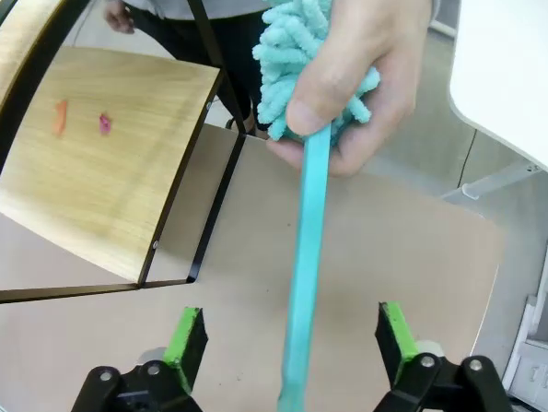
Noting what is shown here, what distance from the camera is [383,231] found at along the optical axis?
1.348 ft

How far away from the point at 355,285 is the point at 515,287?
132.8 cm

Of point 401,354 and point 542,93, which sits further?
point 542,93

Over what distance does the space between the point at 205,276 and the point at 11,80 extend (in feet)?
1.154

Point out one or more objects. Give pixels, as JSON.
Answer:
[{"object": "teal duster", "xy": [307, 252]}]

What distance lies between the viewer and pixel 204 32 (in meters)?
0.230

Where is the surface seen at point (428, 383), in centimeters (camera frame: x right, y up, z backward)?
(4.6, -5.2, -8.1)

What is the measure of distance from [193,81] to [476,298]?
442mm

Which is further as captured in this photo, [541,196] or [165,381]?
[541,196]

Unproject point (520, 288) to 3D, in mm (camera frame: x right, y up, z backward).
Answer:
(1153, -376, -1215)

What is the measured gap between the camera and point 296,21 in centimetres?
14.1

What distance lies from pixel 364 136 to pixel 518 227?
5.141 ft

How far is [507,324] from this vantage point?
3.907ft

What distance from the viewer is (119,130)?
27.6 cm

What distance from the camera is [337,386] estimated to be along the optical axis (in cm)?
38.1

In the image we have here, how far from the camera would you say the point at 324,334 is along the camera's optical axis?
0.393 metres

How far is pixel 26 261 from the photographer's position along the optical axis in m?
0.423

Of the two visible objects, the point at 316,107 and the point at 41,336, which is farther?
the point at 41,336
